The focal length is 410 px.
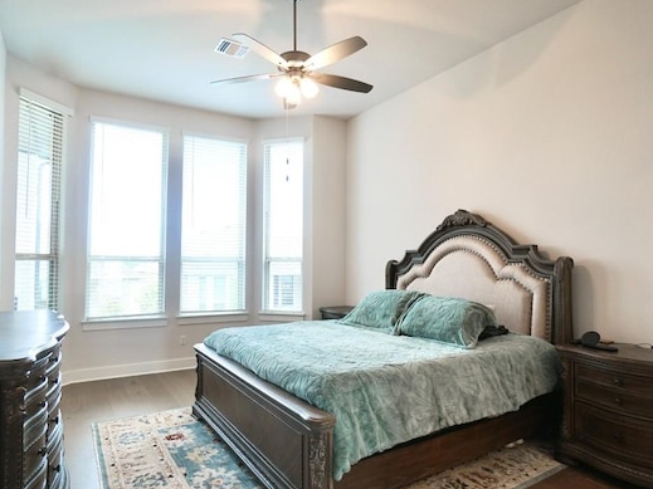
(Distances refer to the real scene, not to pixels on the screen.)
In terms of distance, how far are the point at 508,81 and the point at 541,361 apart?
235cm

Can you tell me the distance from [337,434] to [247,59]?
3.36 m

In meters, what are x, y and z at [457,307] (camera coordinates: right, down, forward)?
(0.97, 0.47, 3.10)

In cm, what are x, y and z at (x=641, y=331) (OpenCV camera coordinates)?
(207, 57, 277)

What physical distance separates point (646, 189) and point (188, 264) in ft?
14.8

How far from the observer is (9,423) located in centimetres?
149

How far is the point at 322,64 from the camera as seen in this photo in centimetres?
281

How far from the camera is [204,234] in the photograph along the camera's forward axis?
5.19m

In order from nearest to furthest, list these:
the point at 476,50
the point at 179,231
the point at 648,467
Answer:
1. the point at 648,467
2. the point at 476,50
3. the point at 179,231

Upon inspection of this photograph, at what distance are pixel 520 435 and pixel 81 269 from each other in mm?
4453

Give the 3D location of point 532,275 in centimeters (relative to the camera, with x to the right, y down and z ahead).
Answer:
(161, 25, 328)

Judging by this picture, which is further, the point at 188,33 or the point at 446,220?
the point at 446,220

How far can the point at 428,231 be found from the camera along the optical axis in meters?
4.35

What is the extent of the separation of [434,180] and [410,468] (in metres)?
2.87

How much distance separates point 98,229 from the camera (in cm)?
456

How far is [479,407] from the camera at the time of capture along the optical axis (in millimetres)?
2459

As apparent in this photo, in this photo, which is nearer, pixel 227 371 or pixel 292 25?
pixel 227 371

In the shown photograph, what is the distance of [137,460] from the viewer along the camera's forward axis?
261cm

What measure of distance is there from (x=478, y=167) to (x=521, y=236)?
78 cm

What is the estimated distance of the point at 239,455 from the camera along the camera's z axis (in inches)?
101

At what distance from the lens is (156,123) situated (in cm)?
493

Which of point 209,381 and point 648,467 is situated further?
point 209,381

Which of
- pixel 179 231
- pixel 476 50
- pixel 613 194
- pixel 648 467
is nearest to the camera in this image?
pixel 648 467
